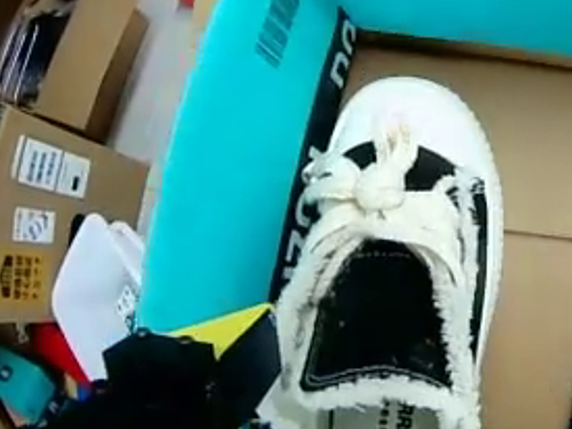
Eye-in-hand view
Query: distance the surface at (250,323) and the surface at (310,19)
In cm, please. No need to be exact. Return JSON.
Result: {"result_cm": 16}
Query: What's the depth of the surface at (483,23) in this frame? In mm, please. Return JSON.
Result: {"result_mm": 209}
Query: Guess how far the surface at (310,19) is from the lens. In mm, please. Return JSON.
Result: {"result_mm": 207}
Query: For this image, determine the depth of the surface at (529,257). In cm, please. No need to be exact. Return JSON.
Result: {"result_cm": 23}
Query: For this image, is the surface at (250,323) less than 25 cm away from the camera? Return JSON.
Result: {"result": true}
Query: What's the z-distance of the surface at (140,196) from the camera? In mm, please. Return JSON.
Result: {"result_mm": 1339}
